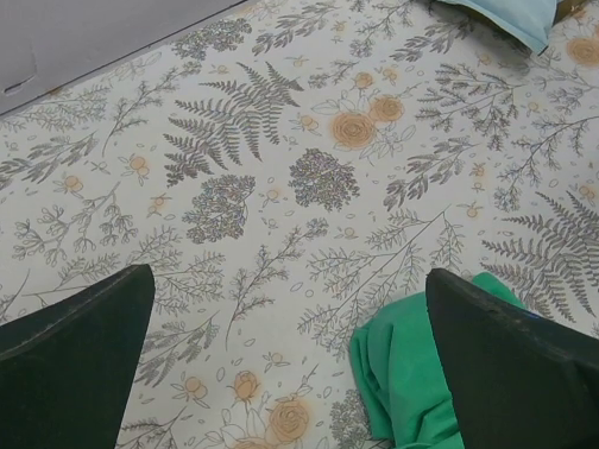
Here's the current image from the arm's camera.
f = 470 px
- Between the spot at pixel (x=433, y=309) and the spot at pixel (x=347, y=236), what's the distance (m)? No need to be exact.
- ~0.24 m
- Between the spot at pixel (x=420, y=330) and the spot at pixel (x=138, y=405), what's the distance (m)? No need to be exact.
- ~0.20 m
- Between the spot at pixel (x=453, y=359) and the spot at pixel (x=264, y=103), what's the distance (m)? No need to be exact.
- ~0.35 m
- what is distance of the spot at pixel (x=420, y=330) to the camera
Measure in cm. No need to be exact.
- ~31 cm
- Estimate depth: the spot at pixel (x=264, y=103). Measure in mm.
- ~433 mm
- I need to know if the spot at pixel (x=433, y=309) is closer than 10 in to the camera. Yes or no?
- Yes
